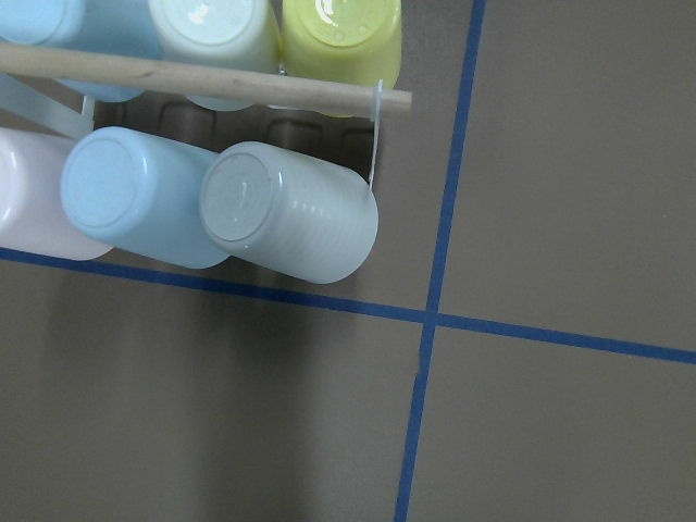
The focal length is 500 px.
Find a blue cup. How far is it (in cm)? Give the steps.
Position in the image: (132, 184)
Edges: (135, 252), (165, 139)
Apparent size = √((165 - 135)² + (252 - 139)²) = 117 px
Real size ≈ 6.0 cm
Depth = focal length × real size / apparent size = 500 × 6.0 / 117 = 25.6 cm
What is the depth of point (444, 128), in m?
0.402
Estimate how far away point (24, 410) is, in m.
0.399
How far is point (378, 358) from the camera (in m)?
0.399
